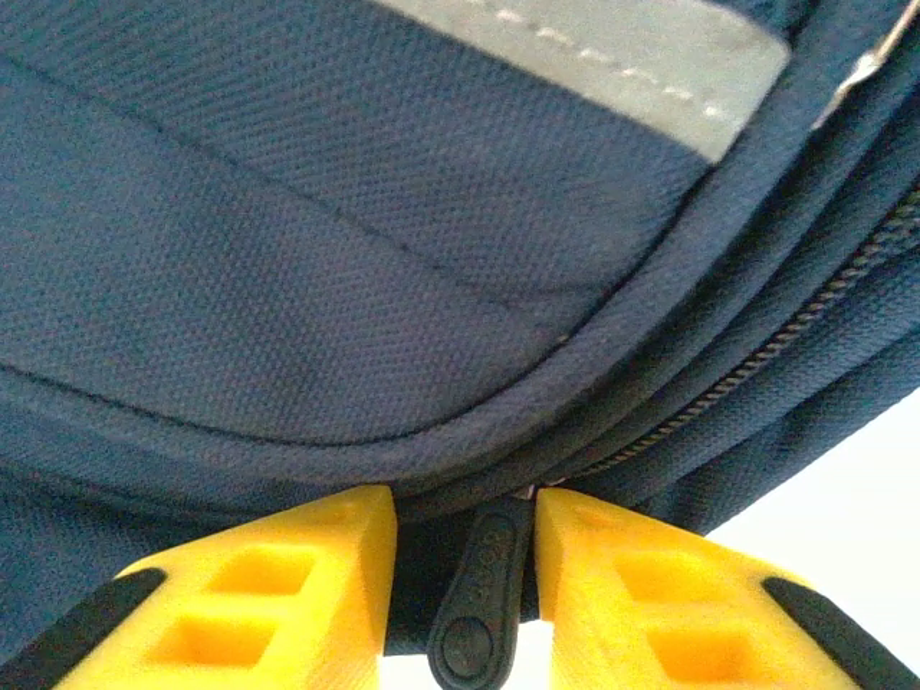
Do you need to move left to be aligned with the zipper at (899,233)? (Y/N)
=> N.
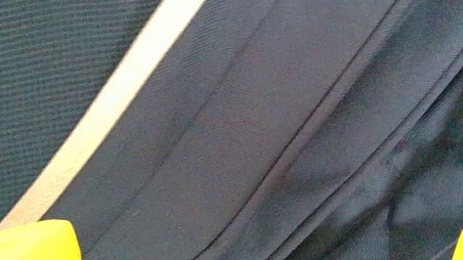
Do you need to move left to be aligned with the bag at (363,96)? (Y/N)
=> N.
